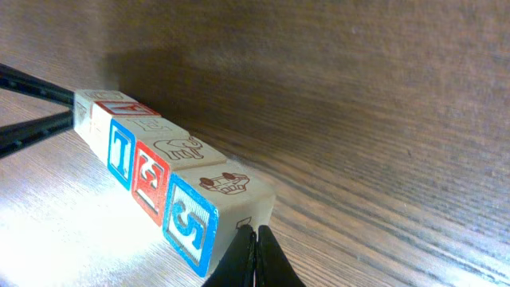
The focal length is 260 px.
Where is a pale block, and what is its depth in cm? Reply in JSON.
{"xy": [220, 199], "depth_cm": 8.9}
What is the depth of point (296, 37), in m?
0.127
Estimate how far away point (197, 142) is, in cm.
13.1
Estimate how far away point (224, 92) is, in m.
0.151
